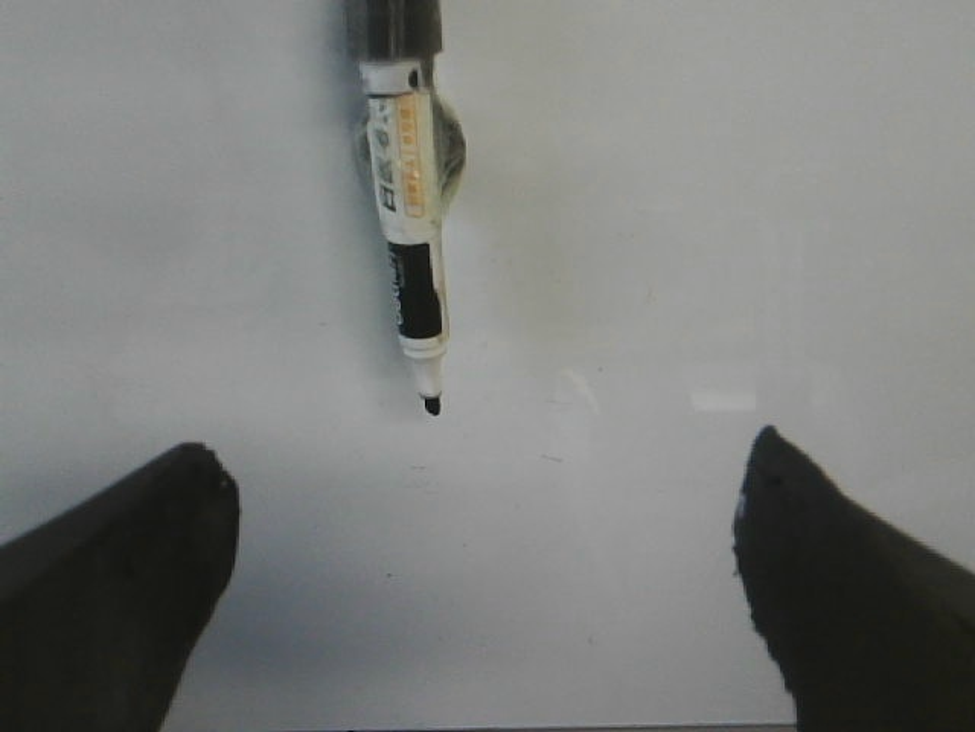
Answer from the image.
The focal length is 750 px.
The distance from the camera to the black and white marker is 7.0 inches.
